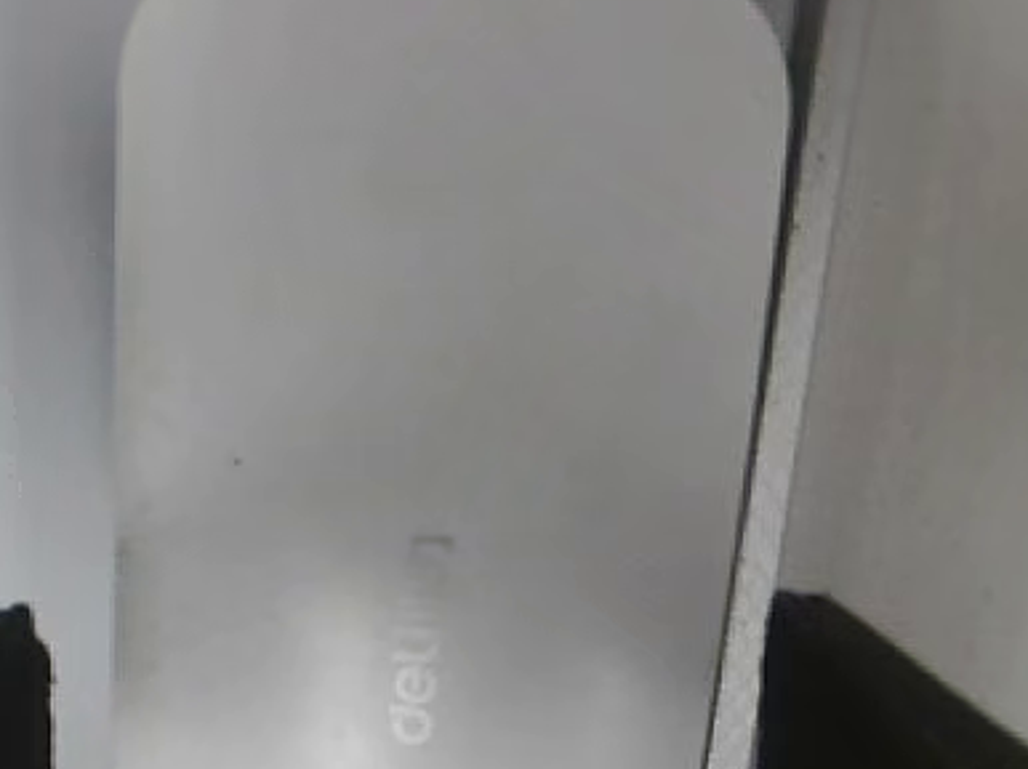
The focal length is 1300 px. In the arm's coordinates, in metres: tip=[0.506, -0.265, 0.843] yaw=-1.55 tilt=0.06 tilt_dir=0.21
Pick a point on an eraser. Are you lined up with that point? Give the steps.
Eraser: pixel (446, 363)
Where the gripper would land: (397, 641)
Error right in the image ≈ 0.005 m
Error up in the image ≈ 0.028 m
Image right, in the arm's axes = (cos(yaw), sin(yaw)) = (cos(-1.55), sin(-1.55)) = (0.021, -1.000)
Image up, in the arm's axes = (-sin(yaw), cos(yaw)) = (1.000, 0.021)
Move = error right × image right + error up × image up = 0.005 × (0.021, -1.000) + 0.028 × (1.000, 0.021) = (0.028, -0.004) m
New position = tip + move = (0.506, -0.265) + (0.028, -0.004) = (0.534, -0.269) m
Length of the move = √(0.028² + (-0.004)²) = 0.028 m
Lined up (within 0.02 m)? 0.028 ≥ 0.02, so no
